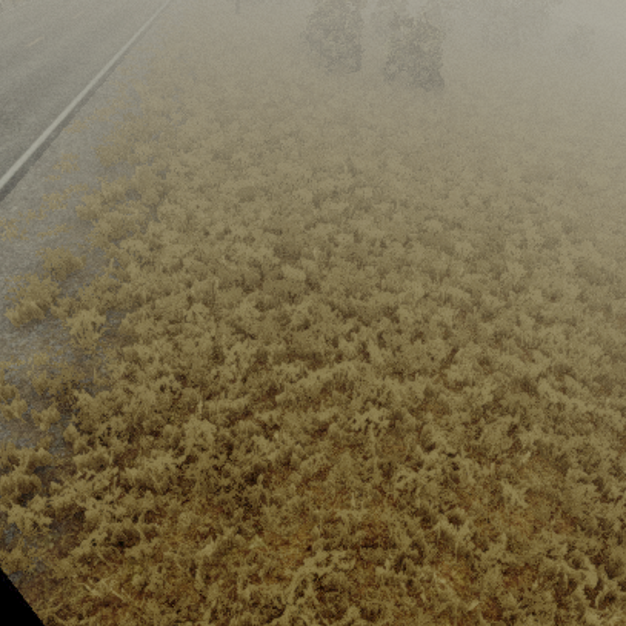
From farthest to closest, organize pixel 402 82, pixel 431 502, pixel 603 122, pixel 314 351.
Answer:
pixel 402 82 > pixel 603 122 > pixel 314 351 > pixel 431 502

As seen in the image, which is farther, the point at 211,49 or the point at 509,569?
the point at 211,49

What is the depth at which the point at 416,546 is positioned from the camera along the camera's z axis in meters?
6.54

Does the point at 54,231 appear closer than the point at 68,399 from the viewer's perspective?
No

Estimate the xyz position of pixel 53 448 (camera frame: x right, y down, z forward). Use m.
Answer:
(-3.71, 1.98, 7.57)

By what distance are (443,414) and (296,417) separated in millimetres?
2656

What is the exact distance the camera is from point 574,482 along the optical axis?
280 inches

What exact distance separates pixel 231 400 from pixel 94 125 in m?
13.7

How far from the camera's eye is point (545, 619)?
17.8ft

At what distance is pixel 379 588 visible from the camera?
19.6 ft

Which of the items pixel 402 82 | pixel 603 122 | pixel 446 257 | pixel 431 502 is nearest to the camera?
pixel 431 502

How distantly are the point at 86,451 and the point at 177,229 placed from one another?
257 inches

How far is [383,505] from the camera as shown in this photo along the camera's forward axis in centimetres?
704

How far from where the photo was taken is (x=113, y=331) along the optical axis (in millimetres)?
9703

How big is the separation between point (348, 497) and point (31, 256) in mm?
8709

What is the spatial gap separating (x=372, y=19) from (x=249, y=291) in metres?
29.5

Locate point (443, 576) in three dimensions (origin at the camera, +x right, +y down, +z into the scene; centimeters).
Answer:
(174, 349, 623)

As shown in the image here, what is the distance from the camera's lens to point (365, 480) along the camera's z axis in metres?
7.36

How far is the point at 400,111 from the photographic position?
20.7 meters

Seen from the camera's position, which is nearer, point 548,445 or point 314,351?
point 548,445

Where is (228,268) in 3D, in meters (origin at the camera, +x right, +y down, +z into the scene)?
(-1.85, -0.99, 11.53)
